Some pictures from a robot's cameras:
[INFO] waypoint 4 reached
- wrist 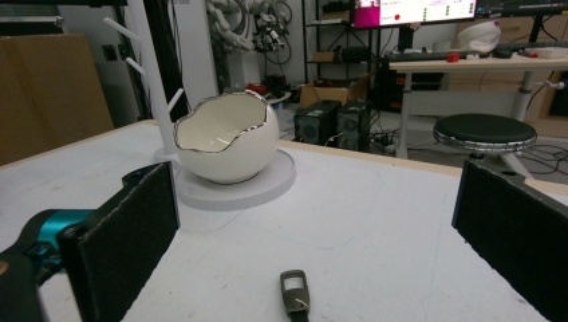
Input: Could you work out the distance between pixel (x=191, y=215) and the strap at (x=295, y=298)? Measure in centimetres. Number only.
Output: 17.4
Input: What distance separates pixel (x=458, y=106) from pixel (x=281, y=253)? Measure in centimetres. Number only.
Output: 190.6
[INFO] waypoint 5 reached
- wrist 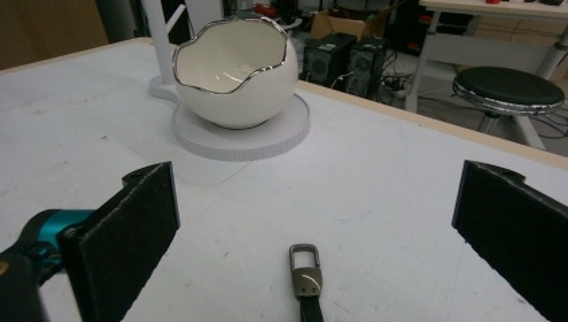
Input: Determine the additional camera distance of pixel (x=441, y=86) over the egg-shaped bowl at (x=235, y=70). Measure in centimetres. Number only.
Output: 172.1
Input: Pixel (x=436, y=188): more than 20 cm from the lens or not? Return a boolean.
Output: True
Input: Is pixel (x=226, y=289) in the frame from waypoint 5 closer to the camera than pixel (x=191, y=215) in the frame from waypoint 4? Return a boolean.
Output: True
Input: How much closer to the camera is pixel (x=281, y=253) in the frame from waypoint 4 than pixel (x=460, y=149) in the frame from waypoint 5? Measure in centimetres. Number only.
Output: 6.0
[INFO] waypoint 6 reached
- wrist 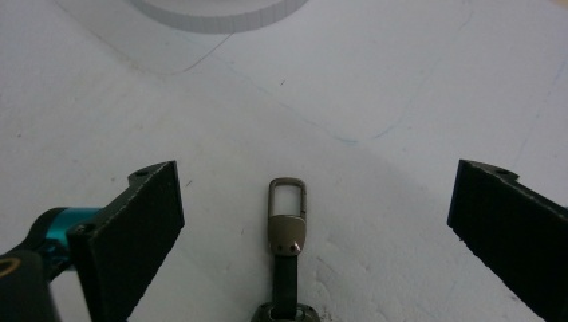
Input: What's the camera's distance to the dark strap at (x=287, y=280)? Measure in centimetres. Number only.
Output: 14.1
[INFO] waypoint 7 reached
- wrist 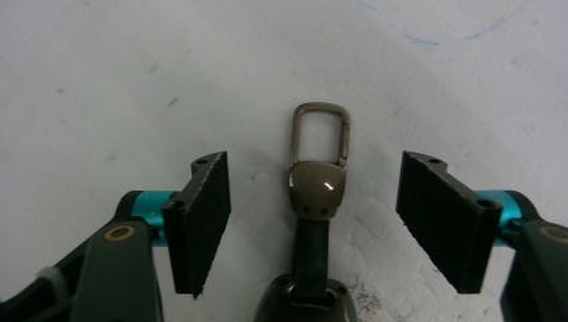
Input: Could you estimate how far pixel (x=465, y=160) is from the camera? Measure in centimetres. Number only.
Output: 11.3
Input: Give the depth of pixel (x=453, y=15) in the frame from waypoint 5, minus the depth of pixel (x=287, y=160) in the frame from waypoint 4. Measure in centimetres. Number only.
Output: 176.8
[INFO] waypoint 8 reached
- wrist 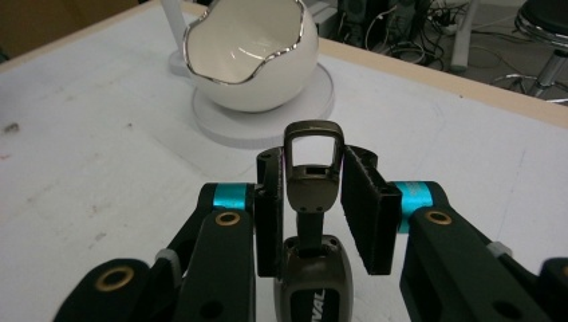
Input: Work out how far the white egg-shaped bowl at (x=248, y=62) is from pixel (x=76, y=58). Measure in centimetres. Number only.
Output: 32.8
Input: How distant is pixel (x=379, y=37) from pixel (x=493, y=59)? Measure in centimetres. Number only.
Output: 59.3
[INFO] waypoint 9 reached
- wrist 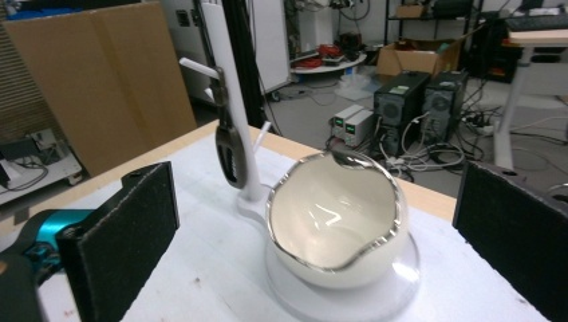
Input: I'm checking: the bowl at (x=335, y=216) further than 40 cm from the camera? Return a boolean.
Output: False
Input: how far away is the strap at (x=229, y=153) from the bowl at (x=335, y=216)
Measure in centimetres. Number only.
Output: 14.8
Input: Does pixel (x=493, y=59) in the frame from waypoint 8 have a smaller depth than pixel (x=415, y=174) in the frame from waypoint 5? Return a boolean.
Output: False
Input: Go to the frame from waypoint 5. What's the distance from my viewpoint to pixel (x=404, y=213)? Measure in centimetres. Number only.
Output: 25.3
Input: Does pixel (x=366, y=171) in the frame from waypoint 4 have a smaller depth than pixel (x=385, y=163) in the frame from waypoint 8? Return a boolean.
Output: False
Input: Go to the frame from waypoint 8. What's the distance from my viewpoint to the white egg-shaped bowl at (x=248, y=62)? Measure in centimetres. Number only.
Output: 33.5
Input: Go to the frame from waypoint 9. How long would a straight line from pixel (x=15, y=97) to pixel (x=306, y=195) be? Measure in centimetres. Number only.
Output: 248.8
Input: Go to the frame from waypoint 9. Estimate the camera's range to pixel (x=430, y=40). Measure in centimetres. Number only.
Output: 245.9
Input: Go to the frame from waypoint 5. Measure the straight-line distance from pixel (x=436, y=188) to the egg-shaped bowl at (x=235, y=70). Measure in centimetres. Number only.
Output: 26.3
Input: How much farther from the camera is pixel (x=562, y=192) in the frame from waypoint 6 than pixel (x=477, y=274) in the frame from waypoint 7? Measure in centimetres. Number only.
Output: 10.6
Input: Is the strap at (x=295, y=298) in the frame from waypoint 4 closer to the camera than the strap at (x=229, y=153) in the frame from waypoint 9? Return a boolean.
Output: True
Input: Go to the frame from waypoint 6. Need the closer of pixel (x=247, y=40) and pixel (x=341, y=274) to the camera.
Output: pixel (x=341, y=274)
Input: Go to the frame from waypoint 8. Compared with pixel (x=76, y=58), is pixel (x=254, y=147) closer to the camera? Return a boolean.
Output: True
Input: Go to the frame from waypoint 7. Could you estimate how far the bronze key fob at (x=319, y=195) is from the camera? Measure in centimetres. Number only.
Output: 10.3
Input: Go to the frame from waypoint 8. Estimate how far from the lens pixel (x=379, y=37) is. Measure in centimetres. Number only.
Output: 165.5
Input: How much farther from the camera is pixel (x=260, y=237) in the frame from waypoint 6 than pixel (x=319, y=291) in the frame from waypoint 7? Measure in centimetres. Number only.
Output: 5.9
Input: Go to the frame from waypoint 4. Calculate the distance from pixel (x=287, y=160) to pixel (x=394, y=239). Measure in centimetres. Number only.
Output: 19.5
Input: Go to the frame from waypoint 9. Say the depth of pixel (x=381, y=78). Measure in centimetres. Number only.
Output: 272.6
